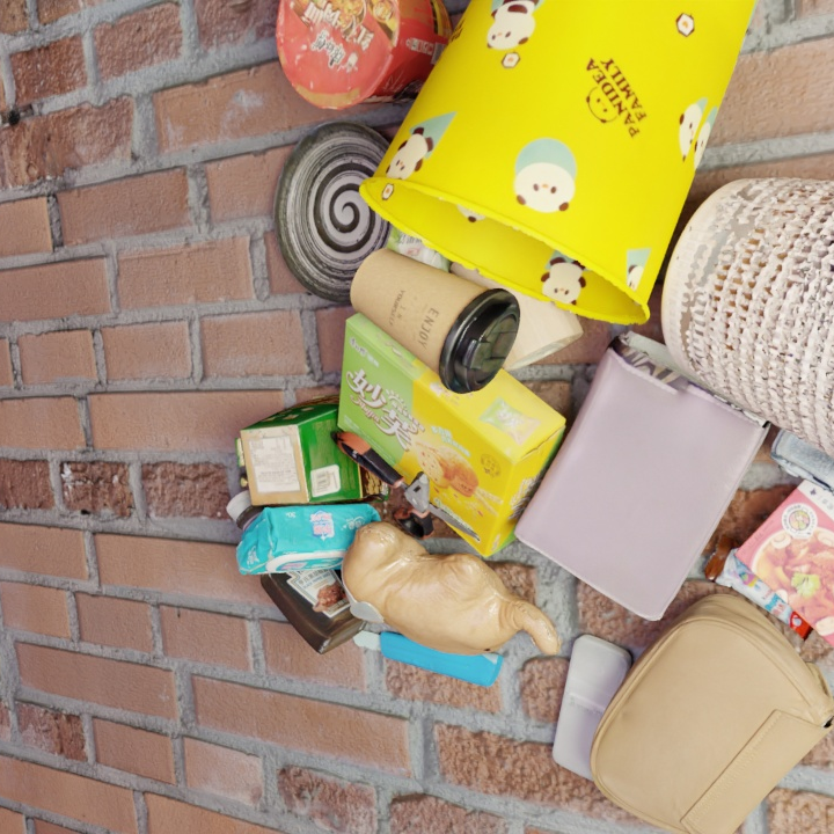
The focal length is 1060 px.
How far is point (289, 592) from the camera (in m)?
1.108
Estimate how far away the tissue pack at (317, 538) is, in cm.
107.1
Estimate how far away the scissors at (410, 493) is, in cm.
98.1
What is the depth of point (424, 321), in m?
0.829
